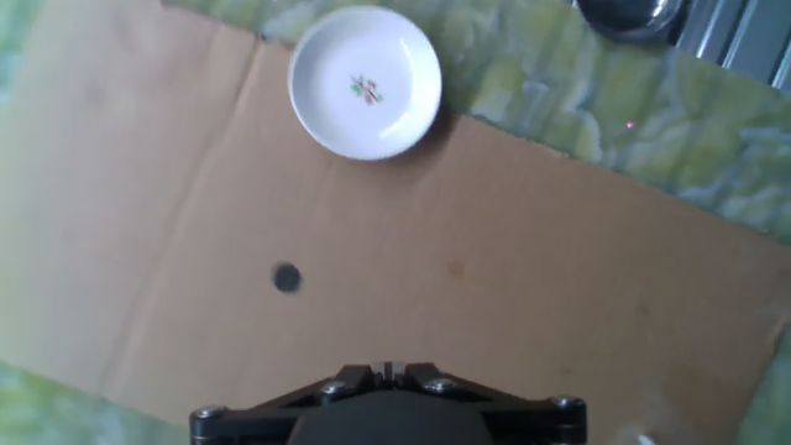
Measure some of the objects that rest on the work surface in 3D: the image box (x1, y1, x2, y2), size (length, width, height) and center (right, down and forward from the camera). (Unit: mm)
white plate: [289, 6, 441, 161], [98, 97, 21], [-20, -93, 378] mm

